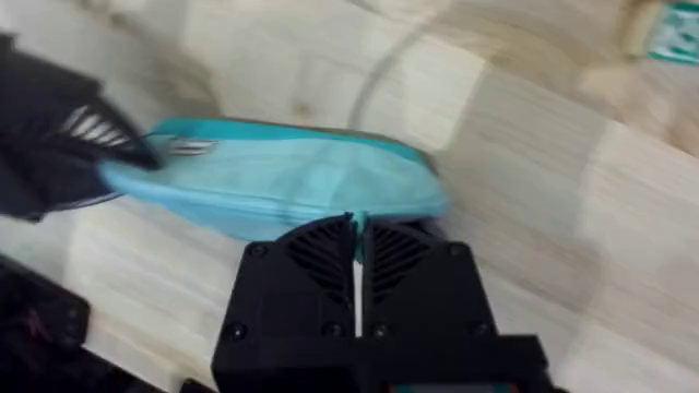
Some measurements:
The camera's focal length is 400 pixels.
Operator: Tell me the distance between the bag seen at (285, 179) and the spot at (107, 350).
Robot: 0.372 m
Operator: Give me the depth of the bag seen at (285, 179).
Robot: 0.242 m
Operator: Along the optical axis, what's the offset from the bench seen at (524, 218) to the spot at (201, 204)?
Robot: -0.057 m
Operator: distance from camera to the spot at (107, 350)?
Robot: 0.454 m
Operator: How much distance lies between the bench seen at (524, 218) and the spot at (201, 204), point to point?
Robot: 0.225 m
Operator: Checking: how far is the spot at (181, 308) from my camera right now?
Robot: 0.405 m
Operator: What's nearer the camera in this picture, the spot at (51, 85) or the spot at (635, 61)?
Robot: The spot at (51, 85)
